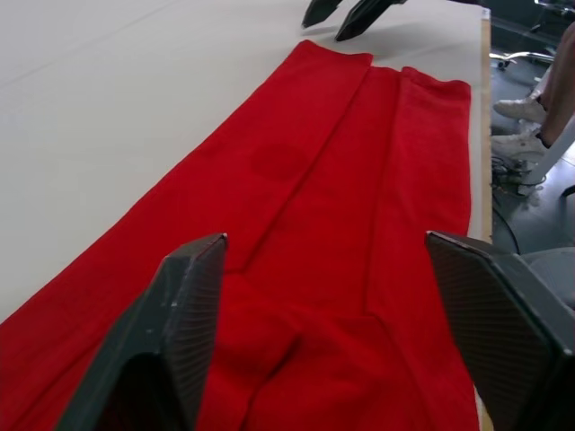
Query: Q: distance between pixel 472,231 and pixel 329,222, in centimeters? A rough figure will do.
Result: 9
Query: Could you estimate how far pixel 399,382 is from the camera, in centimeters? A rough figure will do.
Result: 15
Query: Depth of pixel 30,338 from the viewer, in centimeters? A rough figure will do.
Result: 16
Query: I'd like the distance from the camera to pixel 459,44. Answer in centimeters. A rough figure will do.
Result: 45
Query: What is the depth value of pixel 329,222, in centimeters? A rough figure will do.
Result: 22
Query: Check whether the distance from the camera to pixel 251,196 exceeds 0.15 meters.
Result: yes
